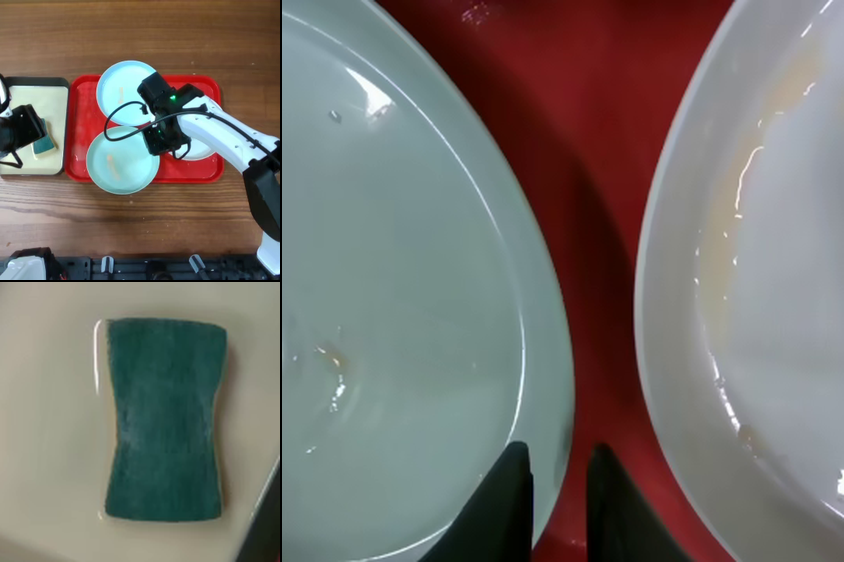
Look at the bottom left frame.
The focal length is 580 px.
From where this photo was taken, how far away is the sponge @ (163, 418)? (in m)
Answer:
around 0.261m
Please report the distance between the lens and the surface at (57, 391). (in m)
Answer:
around 0.289m
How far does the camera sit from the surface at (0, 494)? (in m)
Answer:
around 0.287m
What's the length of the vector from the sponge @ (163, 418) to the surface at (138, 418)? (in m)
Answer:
around 0.011m
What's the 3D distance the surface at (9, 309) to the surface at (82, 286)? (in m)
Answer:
around 0.035m
